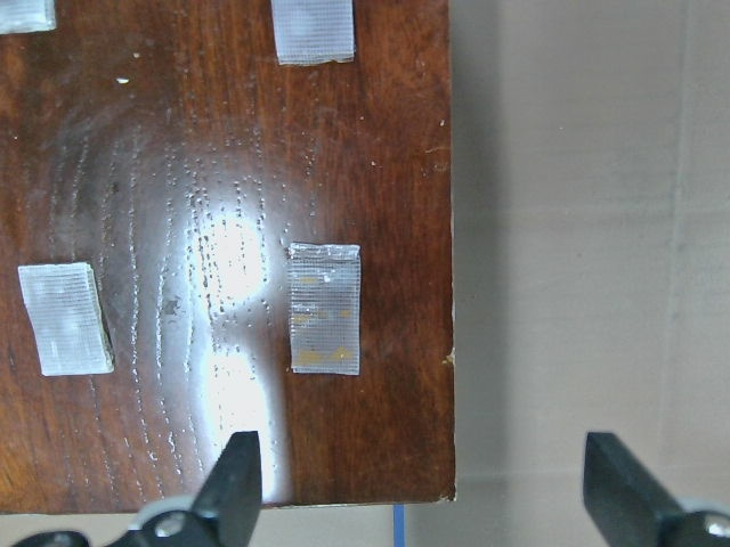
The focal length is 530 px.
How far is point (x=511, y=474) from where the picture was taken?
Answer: 479 mm.
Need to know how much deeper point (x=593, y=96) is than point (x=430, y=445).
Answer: 150 mm.
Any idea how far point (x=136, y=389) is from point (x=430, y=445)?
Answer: 138 mm.
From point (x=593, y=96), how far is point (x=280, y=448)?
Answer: 334 mm.
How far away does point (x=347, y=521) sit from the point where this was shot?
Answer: 488 mm.
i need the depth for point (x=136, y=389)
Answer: 244 mm.
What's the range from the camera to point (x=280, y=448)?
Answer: 251 mm.
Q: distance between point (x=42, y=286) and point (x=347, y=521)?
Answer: 359 mm.
